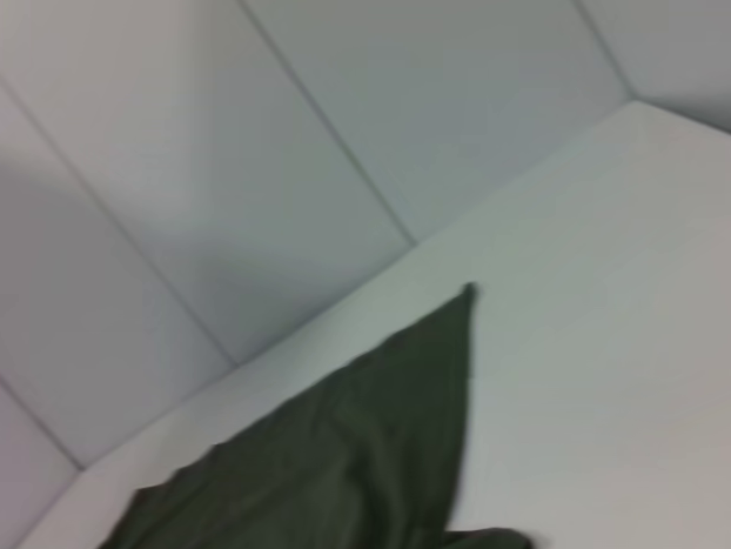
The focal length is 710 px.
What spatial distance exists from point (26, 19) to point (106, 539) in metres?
0.774

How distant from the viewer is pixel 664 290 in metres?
0.516

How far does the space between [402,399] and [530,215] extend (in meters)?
0.364

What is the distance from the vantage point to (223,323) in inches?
48.63

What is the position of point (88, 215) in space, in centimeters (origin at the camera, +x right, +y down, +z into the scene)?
(-46.3, -9.8, 120.9)

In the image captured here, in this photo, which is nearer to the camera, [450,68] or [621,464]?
[621,464]

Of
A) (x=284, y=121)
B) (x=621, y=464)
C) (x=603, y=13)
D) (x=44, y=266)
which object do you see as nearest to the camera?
(x=621, y=464)

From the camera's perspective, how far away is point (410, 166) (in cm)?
110.5

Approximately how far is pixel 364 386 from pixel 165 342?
0.620 metres

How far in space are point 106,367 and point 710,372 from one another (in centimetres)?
111.8

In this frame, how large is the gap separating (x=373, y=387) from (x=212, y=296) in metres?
0.565

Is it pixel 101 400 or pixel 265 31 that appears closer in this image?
pixel 265 31

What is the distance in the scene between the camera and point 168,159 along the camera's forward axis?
1151mm

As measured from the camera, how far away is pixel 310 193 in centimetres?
113.9

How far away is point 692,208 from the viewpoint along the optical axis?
0.605 metres

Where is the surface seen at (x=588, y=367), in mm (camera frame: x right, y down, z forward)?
(154, 64, 492)

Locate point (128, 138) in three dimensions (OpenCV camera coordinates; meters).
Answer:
(-0.377, -0.217, 1.148)

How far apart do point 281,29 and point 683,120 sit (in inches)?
22.35

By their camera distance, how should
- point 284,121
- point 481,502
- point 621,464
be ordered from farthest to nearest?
point 284,121, point 481,502, point 621,464

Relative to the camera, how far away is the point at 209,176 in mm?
1152

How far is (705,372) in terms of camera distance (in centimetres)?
40.4

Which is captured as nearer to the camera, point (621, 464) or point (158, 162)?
point (621, 464)

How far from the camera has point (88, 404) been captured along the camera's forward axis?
132.6 cm
